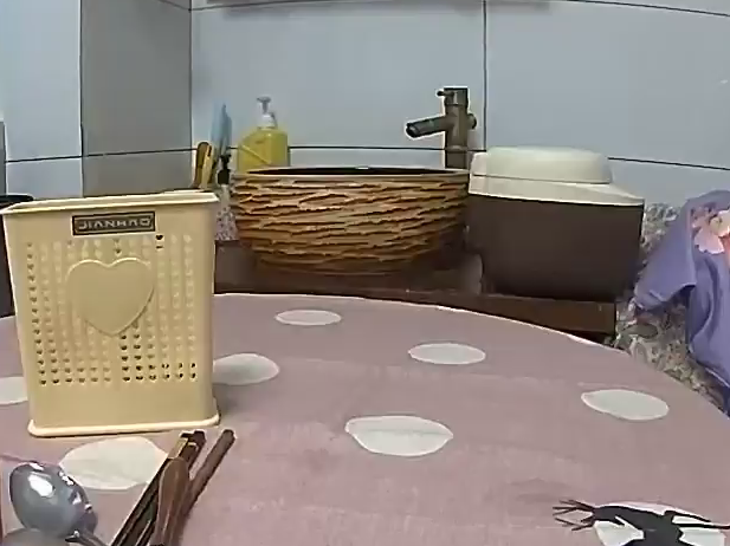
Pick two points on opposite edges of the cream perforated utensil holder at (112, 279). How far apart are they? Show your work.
True span ~ 13.0 cm
Edge pixels: (17, 321), (212, 307)
Apparent span = sqrt((212 - 17)**2 + (321 - 307)**2) = 196 px
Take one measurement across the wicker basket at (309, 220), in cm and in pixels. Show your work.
True span ~ 14.3 cm
Edge pixels: (349, 169), (349, 272)
Apparent span = 272 - 169 = 103 px
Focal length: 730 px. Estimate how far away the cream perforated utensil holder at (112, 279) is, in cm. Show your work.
Depth = focal length * true span / apparent span = 730 * 13.0 / 196 = 48.4 cm
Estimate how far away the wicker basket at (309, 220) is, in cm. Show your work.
Depth = focal length * true span / apparent span = 730 * 14.3 / 103 = 101.3 cm
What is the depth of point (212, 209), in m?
0.46
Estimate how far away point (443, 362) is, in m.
0.64
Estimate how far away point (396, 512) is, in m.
0.38
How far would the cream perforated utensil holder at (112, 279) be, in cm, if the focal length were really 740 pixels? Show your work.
Depth = focal length * true span / apparent span = 740 * 13.0 / 196 = 49.1 cm
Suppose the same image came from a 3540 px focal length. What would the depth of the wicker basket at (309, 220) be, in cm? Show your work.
Depth = focal length * true span / apparent span = 3540 * 14.3 / 103 = 491.5 cm
